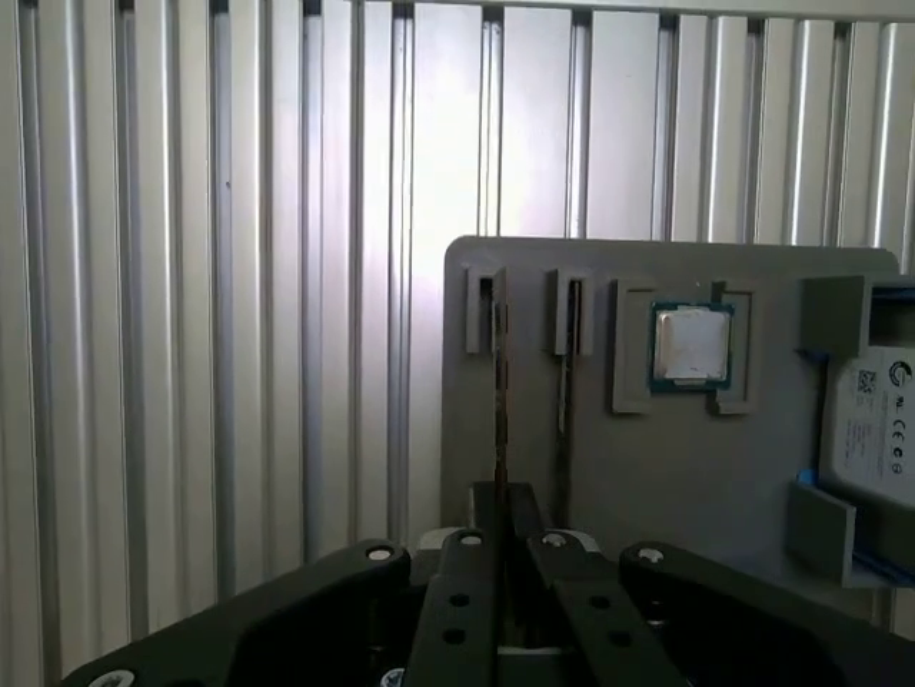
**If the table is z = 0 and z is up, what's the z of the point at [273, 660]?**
16.9 centimetres

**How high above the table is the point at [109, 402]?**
0.0 centimetres

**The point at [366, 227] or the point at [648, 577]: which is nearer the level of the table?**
the point at [366, 227]

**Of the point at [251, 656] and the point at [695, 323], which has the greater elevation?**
the point at [251, 656]

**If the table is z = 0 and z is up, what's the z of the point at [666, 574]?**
15.6 centimetres

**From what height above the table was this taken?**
25.2 centimetres

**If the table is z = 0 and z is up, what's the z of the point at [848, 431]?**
2.8 centimetres

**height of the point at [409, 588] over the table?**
15.0 centimetres

